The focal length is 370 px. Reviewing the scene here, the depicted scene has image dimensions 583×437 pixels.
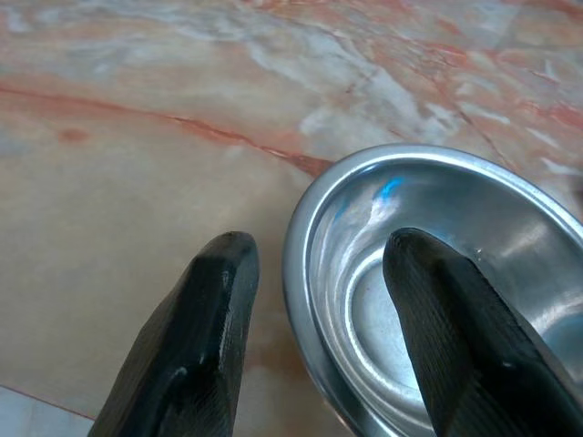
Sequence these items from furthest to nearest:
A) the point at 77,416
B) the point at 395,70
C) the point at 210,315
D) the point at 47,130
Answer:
the point at 395,70 > the point at 47,130 > the point at 77,416 > the point at 210,315

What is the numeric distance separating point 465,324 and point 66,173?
18.4cm

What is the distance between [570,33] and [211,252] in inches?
18.18

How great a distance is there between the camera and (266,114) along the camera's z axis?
22.2 centimetres

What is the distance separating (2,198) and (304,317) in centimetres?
15.0

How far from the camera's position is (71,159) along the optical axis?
0.182 meters

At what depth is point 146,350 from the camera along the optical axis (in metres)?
0.061

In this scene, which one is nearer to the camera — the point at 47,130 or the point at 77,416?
the point at 77,416

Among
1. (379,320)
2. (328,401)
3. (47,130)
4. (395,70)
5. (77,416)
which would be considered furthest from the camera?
(395,70)

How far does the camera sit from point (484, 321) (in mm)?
61

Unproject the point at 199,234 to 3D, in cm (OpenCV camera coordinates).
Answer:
(-4.2, 0.8, 16.6)

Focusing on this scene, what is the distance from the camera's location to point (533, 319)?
0.500 ft

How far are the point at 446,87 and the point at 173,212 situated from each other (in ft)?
0.720

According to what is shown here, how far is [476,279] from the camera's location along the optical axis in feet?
0.230

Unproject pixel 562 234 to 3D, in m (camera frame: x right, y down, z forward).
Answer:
(0.108, 0.007, 0.148)

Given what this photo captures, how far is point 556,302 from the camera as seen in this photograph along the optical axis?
5.89 inches

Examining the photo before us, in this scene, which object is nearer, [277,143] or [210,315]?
[210,315]

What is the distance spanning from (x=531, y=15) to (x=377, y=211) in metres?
0.375

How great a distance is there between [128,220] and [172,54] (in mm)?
136

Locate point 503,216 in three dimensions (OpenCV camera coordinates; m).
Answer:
(0.091, 0.000, 0.160)

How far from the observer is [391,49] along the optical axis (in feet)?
0.959

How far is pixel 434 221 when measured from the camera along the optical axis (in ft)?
0.556

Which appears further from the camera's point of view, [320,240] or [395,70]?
[395,70]
